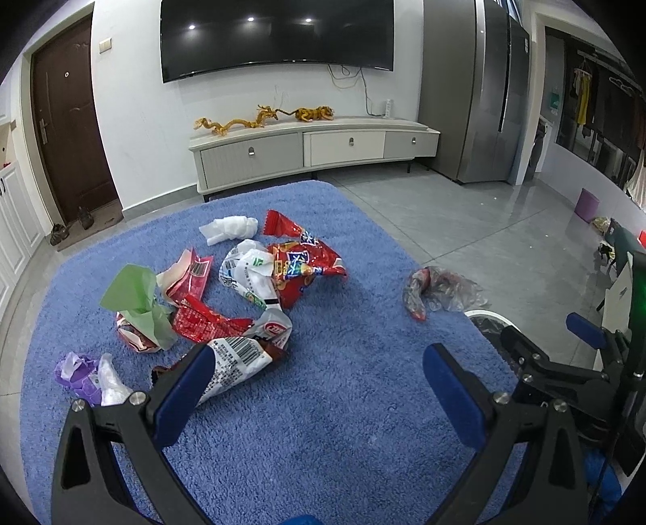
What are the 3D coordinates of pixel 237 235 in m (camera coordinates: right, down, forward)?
(-0.104, -0.047, 0.301)

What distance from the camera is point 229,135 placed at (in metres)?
1.137

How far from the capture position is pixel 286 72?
1.194 metres

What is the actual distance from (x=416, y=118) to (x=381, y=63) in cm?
67.5

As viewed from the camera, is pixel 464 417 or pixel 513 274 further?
pixel 513 274

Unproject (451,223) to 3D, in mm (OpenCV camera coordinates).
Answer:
(764, -283, 1276)

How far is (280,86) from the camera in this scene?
4.095 ft

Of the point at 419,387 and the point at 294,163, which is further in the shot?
the point at 294,163

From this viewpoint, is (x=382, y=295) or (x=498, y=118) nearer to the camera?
(x=382, y=295)

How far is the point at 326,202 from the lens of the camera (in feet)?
1.272

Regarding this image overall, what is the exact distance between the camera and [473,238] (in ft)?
3.851

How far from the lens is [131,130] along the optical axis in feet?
3.247

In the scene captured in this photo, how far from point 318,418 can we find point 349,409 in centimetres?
2.4

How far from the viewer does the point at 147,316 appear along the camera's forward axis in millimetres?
175

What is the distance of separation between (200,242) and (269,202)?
0.434ft

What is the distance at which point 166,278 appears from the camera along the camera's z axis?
8.72 inches

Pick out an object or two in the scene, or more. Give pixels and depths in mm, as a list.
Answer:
- blue-carpeted worktop (343,424): 157 mm

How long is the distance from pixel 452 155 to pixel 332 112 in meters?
1.036
